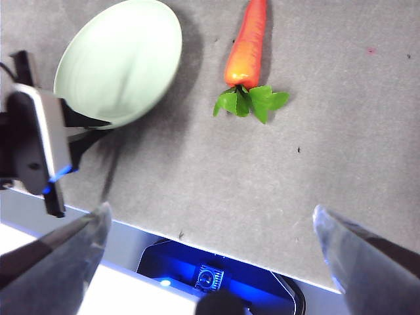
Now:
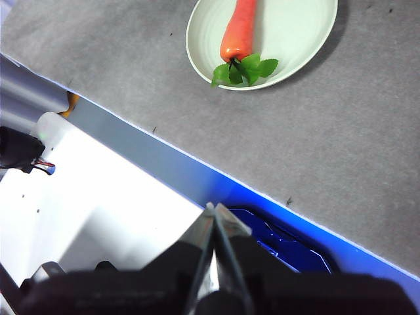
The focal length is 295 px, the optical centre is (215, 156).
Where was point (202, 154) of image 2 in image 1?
[92, 206]
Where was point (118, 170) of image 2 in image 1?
[8, 243]
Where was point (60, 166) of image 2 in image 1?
out of view
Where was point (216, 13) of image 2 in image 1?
[84, 63]
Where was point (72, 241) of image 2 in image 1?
out of view
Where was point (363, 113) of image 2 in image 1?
[228, 138]
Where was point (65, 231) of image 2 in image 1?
out of view
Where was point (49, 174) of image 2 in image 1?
out of view
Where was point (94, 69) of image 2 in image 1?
out of view
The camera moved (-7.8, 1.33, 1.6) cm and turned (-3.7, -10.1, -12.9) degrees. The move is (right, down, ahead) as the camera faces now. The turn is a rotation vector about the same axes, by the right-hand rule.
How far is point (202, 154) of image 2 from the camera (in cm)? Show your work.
Same point in image 1: (92, 206)
Lens distortion: small
With the camera's turn undone = (92, 206) rotated by (3.7, 10.1, 12.9) degrees = (144, 163)
Parallax in x = 144 - 202 = -58 px
Pixels from centre = 144 - 215 = -71 px
Depth = (focal length × move right - pixels from centre × move ahead) / parallax = (295 × (-7.8) - (-71) × 1.6) / (-58) = (-2301 - (-113.6)) / (-58) = -2187.4 / (-58) = 37.7 cm
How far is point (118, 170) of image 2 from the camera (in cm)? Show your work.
Same point in image 1: (8, 243)
Lens distortion: small
With the camera's turn undone = (8, 243) rotated by (3.7, 10.1, 12.9) degrees = (69, 178)
Parallax in x = 69 - 118 = -49 px
Pixels from centre = 69 - 215 = -146 px
Depth = (focal length × move right - pixels from centre × move ahead) / parallax = (295 × (-7.8) - (-146) × 1.6) / (-49) = (-2301 - (-233.6)) / (-49) = -2067.4 / (-49) = 42.2 cm
